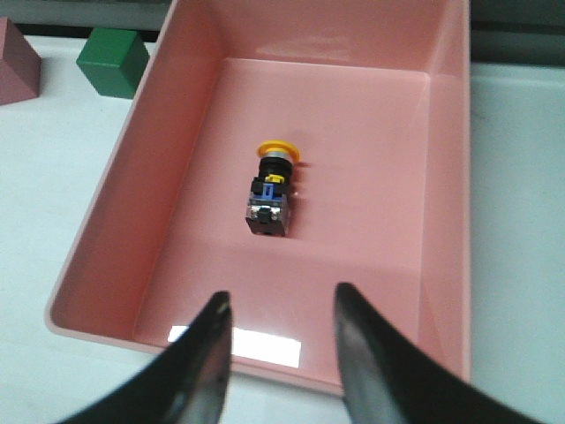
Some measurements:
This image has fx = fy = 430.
Please tell me the depth of the button as seen from the camera.
Answer: 34.8 cm.
Depth of the surface at 191,251 from the viewer?
Answer: 36.7 cm.
Please give distance of the surface at 433,316 from the pink bin located at 114,182.
Answer: 23.4 cm.
